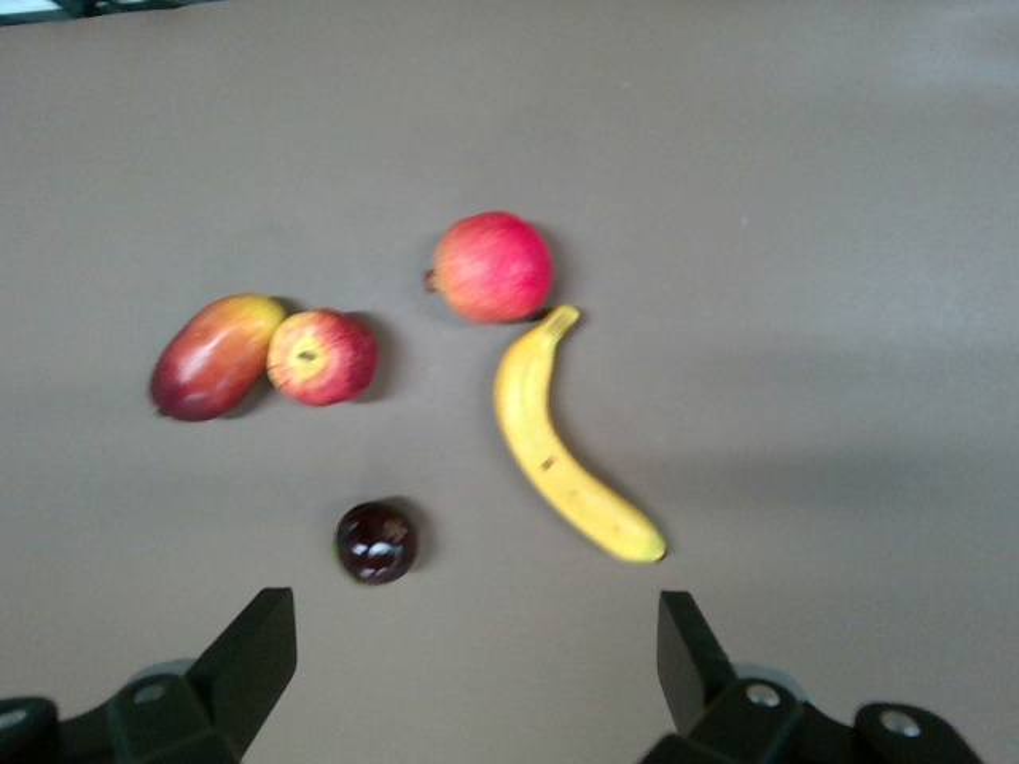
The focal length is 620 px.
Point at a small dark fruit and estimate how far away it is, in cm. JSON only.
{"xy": [378, 541], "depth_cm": 43.4}
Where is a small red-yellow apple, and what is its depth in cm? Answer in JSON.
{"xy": [320, 355], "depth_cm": 41.5}
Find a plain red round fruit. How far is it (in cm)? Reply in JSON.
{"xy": [491, 265], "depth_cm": 38.8}
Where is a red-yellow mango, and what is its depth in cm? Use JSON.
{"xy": [217, 355], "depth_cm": 43.7}
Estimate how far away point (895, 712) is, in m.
0.10
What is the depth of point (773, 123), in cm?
42.4
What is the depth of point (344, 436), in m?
0.48
